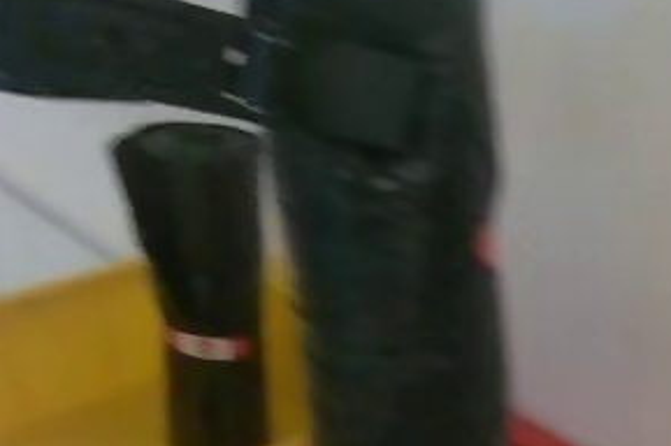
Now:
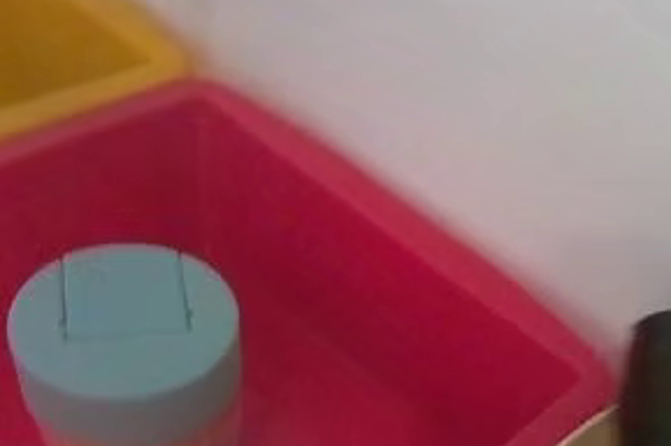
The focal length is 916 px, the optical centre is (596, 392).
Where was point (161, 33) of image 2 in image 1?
hidden
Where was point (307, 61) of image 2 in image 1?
[529, 382]
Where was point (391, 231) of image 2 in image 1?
out of view
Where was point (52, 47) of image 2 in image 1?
hidden
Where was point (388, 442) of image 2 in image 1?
out of view
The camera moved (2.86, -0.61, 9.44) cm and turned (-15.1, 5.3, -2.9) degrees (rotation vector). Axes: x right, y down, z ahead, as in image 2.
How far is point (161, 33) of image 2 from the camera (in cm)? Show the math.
Match in image 1: hidden, so can't triangulate
Depth ≈ 30.0 cm
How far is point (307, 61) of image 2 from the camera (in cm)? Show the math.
Match in image 1: (529, 382)
Lens distortion: small
With the camera's turn undone = (529, 382) rotated by (15.1, -5.3, 2.9) degrees = (445, 127)
Shift in x = 445 - 307 = 138 px
Pixels from centre = 445 - 596 = -151 px
Depth = (focal length · move right - pixels from centre · move ahead) / shift = (916 · 2.86 - (-151) · 9.44) / 138 = (2619.76 - (-1425.44)) / 138 = 4045.2 / 138 = 29.3 cm
